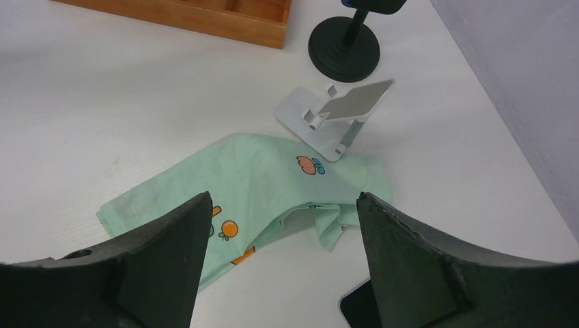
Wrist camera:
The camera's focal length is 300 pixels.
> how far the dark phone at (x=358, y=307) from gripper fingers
26.2 centimetres
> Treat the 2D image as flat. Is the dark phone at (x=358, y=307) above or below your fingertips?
below
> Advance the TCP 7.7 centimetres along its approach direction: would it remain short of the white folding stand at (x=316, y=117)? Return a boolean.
true
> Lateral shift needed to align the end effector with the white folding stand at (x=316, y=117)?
3.6 centimetres right
